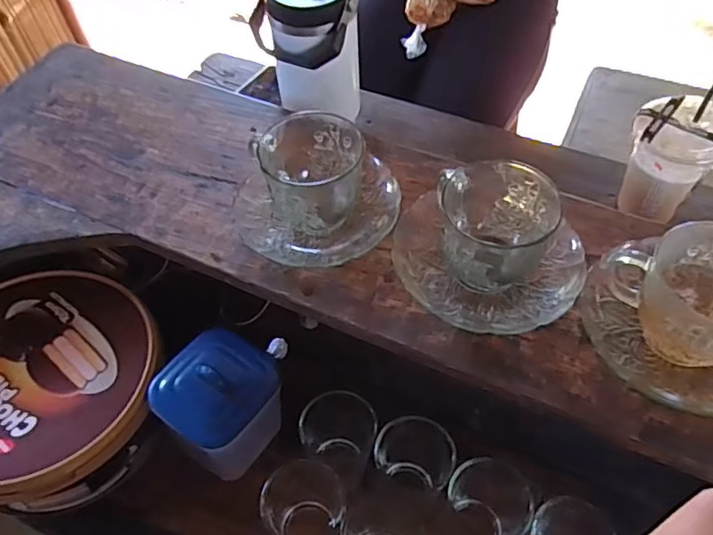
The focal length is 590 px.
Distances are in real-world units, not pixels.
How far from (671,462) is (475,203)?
0.731 feet

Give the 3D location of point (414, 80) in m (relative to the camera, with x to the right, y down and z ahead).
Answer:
(0.092, -0.299, 0.937)

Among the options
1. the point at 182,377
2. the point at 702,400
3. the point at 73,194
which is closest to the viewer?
the point at 702,400

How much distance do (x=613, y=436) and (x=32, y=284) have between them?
19.05 inches

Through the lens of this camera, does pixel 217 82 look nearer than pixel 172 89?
No

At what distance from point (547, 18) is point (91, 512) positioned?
0.91 m

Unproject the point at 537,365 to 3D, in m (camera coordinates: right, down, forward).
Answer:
(0.127, 0.069, 0.412)

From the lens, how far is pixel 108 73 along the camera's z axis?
61.0 cm

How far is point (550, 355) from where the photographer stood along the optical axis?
41.5 cm

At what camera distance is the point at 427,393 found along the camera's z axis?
1.843 feet

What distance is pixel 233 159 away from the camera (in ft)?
1.79

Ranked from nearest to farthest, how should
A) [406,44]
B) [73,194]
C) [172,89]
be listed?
1. [73,194]
2. [172,89]
3. [406,44]

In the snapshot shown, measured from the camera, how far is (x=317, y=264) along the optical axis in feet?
1.52

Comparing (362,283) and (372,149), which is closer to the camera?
(362,283)

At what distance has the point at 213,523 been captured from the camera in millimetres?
481

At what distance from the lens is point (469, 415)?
0.55m

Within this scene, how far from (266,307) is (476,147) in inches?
13.63

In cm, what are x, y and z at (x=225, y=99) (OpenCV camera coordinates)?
(-13.3, -16.9, 59.1)

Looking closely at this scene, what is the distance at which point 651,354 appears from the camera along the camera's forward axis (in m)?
0.41

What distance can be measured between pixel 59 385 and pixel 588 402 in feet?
1.31

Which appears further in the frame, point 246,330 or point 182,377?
point 246,330

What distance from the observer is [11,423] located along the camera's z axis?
44.5 cm

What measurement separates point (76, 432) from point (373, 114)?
536 millimetres
